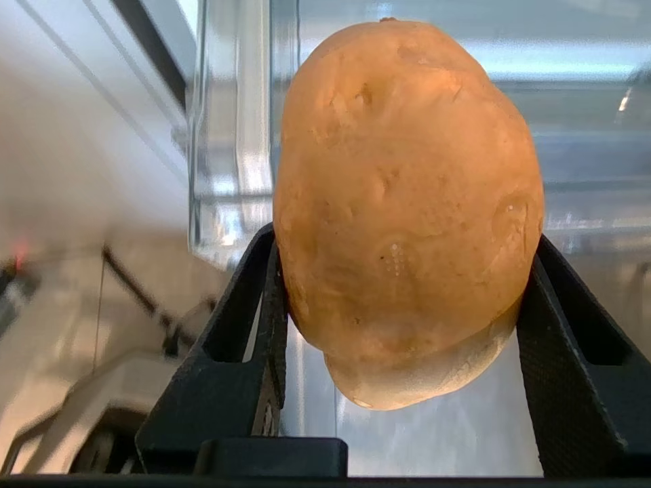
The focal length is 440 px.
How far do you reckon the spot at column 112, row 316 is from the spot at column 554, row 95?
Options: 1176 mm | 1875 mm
1176 mm
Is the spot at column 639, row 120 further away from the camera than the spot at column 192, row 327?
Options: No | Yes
No
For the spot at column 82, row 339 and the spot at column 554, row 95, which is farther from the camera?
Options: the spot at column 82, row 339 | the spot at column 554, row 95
the spot at column 82, row 339
